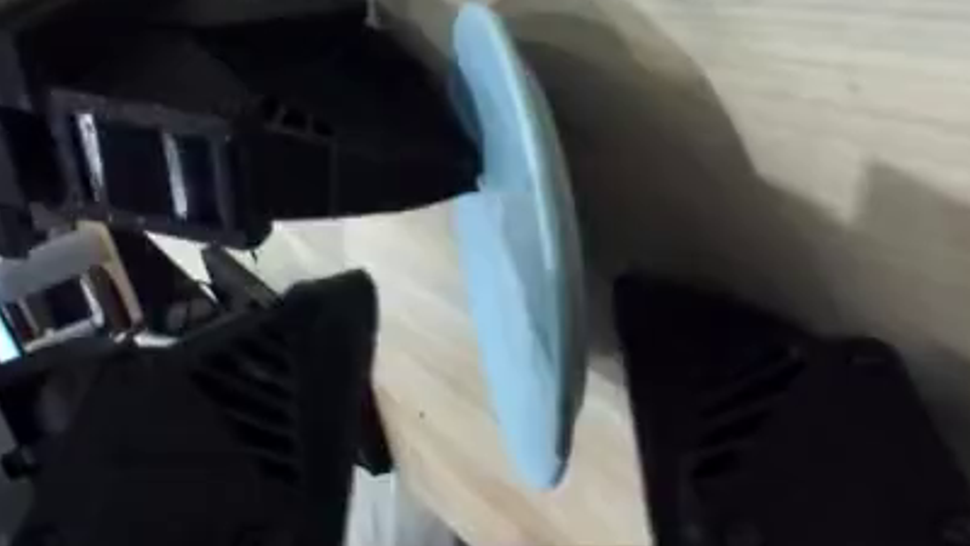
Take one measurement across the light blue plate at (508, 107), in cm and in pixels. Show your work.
Actual size ≈ 10.0 cm
Edge pixels: (483, 8), (556, 483)
Size in the image = √((556 − 483)² + (483 − 8)²) = 481 px
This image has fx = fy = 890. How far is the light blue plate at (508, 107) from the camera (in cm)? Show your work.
Depth = focal length × actual size / size in the image = 890 × 10.0 / 481 = 18.5 cm
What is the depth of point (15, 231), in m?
0.227
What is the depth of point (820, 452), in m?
0.145
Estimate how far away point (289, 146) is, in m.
0.215
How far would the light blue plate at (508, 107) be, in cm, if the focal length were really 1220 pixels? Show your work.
Depth = focal length × actual size / size in the image = 1220 × 10.0 / 481 = 25.4 cm
